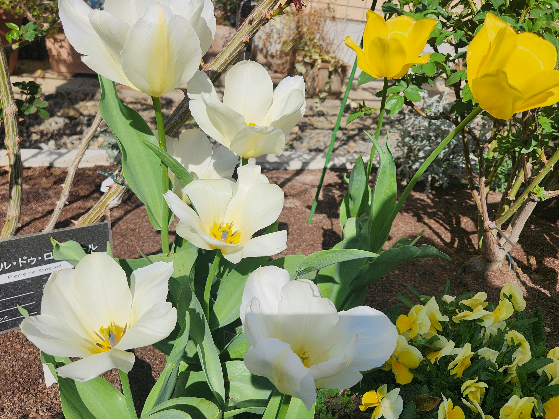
* **the tulip petal @ [160, 51] depth from viewpoint:** 17.4 inches
* **more distant of the open white tulip @ [308, 336] / the green tulip stem @ [164, 175]:** the green tulip stem
* **the broad green leaf @ [133, 150] depth (from camera):** 22.2 inches
* **width across the tulip petal @ [160, 51]:** 2.3 inches
* **the open white tulip @ [308, 336] major axis length:** 4.3 inches
